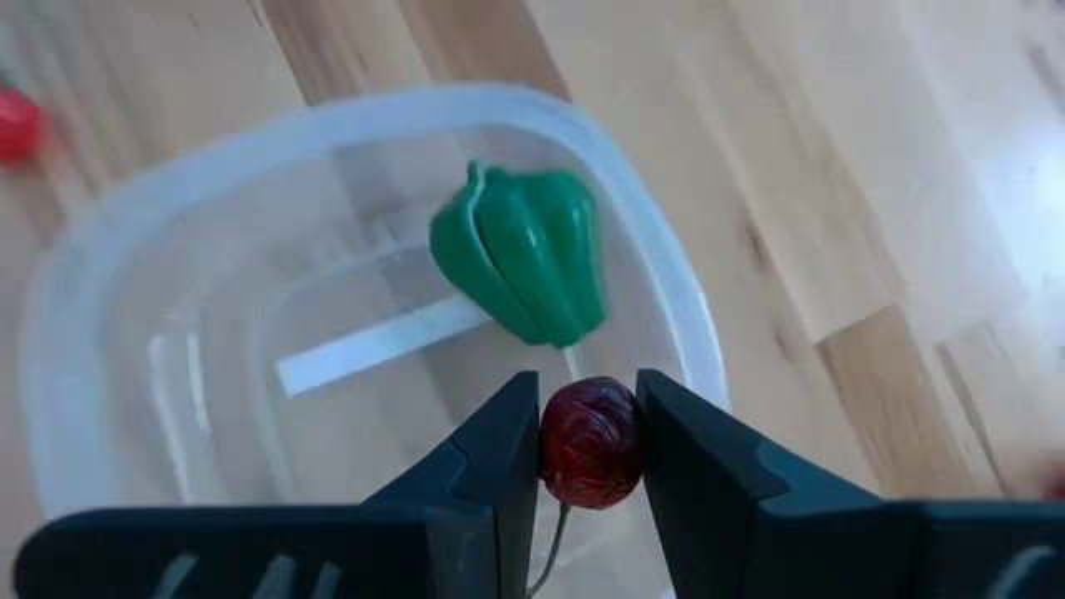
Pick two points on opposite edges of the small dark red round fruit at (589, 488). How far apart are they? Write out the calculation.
Physical size ~ 1.4 cm
Opposite edges: (545, 485), (630, 492)
Size in pixels = sqrt((630 - 545)**2 + (492 - 485)**2) = 85 px
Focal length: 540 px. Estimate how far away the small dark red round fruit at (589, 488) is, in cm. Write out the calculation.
Distance from the camera = focal length * physical size / size in pixels = 540 * 1.4 / 85 = 8.9 cm
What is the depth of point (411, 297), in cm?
18.2
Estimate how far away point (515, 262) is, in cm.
14.3
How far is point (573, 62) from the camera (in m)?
0.19
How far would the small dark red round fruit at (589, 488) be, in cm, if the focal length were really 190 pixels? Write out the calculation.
Distance from the camera = focal length * physical size / size in pixels = 190 * 1.4 / 85 = 3.1 cm
